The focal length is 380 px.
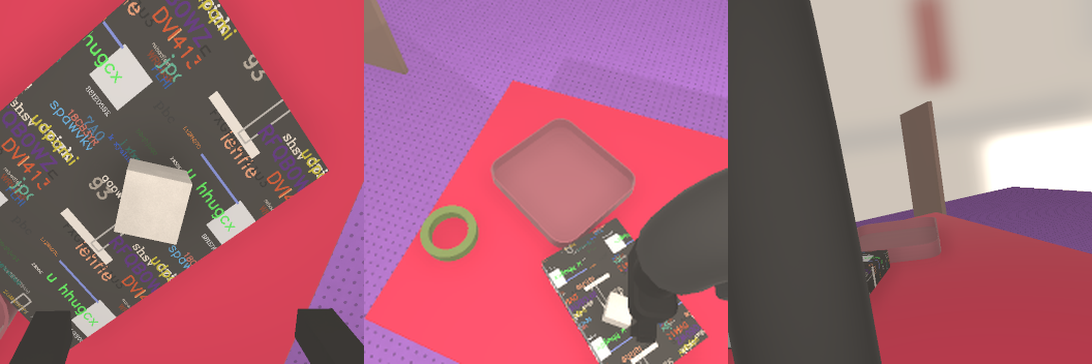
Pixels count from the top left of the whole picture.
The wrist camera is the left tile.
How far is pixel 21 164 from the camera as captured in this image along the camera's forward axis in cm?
25.0

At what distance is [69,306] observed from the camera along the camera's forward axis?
277 millimetres

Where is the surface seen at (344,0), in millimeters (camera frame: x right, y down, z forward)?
(110, -123, 279)

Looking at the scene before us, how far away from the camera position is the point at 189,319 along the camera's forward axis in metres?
0.327

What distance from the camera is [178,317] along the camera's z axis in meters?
0.326

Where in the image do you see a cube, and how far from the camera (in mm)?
[153,202], 223 mm

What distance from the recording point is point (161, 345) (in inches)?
13.06

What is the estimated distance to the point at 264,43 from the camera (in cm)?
28.0

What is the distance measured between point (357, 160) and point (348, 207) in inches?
1.47

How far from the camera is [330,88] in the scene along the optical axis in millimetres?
292

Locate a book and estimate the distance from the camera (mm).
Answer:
[83, 144], 251 mm

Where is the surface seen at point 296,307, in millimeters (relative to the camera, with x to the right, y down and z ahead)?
(99, 110, 332)

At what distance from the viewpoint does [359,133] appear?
301 millimetres
